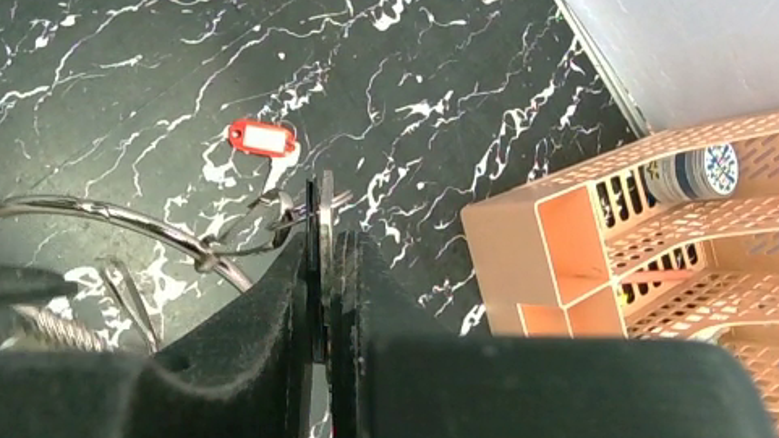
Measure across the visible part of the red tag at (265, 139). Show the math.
Real size ≈ 4.9 cm
Edge pixels: (227, 131), (293, 145)
Apparent size = sqrt((293 - 227)^2 + (145 - 131)^2) = 67 px
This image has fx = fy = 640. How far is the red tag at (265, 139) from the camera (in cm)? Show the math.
Distance = focal length * real size / apparent size = 640 * 4.9 / 67 = 46.8 cm
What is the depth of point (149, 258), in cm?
41.0
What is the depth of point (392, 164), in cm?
51.4
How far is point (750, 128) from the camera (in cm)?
56.0
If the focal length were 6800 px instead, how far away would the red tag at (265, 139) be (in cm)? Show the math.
Distance = focal length * real size / apparent size = 6800 * 4.9 / 67 = 497.3 cm
